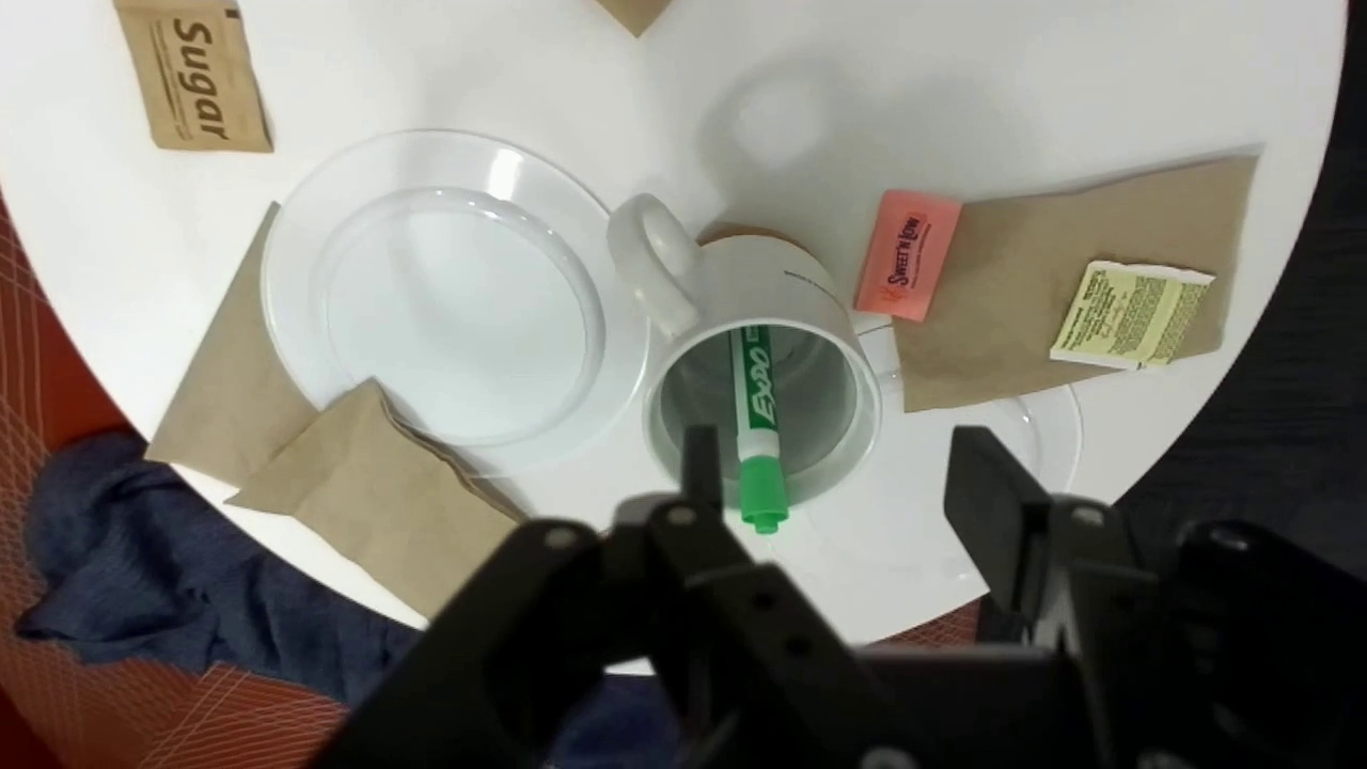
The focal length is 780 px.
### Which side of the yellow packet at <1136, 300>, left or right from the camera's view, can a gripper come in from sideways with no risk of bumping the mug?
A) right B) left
A)

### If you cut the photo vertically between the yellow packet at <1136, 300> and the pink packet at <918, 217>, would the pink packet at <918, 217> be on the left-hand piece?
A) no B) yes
B)

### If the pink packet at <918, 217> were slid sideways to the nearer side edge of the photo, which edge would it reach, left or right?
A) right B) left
A)

